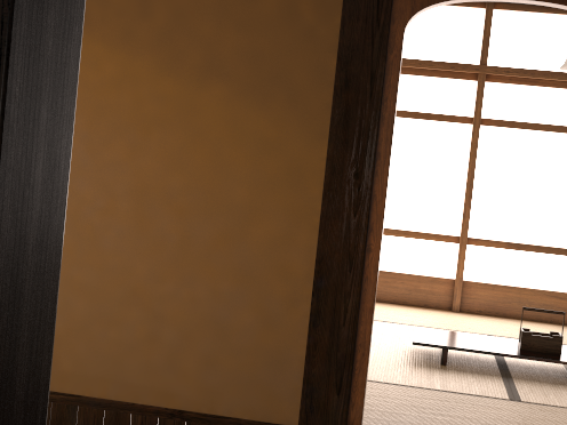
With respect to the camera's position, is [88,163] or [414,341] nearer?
[88,163]

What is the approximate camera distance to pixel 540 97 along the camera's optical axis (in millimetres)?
12567

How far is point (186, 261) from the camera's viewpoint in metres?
4.52

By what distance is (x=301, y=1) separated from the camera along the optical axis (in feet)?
14.4

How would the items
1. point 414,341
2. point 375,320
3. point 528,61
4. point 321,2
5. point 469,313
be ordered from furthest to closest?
point 528,61 > point 469,313 > point 375,320 > point 414,341 > point 321,2

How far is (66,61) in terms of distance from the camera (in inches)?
24.0

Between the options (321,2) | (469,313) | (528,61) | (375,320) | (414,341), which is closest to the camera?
(321,2)

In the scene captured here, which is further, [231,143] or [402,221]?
[402,221]

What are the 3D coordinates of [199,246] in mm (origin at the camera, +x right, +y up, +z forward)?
(-374, -150, 4505)

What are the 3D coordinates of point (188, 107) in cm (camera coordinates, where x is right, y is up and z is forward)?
(-42, 46, 448)

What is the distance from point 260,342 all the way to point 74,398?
0.90 meters

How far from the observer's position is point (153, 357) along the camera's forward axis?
4562 mm

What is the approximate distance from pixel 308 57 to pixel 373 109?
0.36 meters

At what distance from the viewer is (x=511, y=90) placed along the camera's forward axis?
1259cm

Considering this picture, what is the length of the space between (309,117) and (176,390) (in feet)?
4.46

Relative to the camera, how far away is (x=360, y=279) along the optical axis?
440cm

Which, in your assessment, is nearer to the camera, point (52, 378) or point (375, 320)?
point (52, 378)

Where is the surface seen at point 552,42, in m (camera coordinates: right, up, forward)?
(3.33, 2.10, 12.57)

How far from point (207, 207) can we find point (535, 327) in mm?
4435

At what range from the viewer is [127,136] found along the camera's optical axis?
4.53 metres

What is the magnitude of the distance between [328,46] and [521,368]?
2.92m

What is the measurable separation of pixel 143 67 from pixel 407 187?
333 inches

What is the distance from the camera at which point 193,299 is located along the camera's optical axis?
178 inches
